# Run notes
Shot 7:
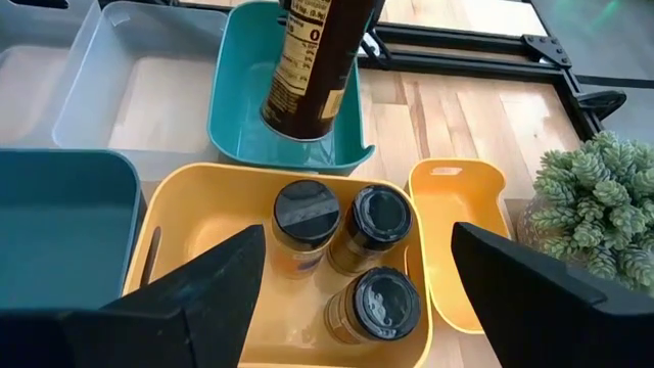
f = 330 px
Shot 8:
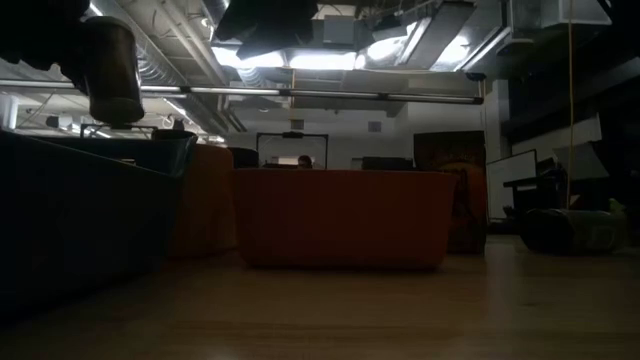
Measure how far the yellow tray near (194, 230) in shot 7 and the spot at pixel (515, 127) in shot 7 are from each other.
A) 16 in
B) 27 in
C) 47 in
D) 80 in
A
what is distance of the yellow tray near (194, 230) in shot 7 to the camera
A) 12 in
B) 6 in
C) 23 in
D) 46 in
A
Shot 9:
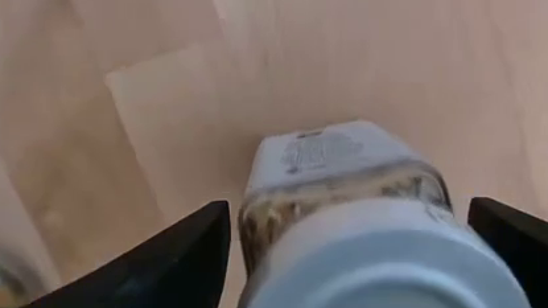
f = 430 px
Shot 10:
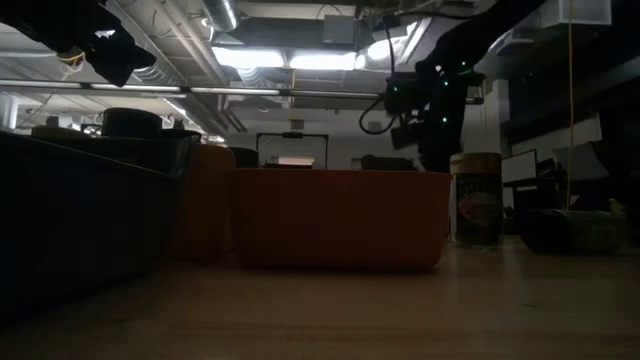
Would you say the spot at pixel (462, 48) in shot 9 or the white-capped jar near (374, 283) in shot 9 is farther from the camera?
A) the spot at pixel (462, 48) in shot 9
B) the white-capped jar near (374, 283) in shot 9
A
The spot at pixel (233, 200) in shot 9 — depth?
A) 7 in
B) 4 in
A
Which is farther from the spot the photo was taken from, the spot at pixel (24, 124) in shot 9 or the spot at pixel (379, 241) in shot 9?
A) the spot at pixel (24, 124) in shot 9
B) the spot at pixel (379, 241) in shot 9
A
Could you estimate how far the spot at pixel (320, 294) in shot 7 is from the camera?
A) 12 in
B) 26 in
A
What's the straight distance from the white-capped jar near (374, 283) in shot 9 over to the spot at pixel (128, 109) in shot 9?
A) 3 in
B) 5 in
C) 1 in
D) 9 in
B
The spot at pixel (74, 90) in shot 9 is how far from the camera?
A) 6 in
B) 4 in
A
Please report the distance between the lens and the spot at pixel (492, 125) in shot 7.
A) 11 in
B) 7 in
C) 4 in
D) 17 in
D
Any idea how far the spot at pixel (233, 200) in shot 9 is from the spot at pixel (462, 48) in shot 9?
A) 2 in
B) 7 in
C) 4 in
C
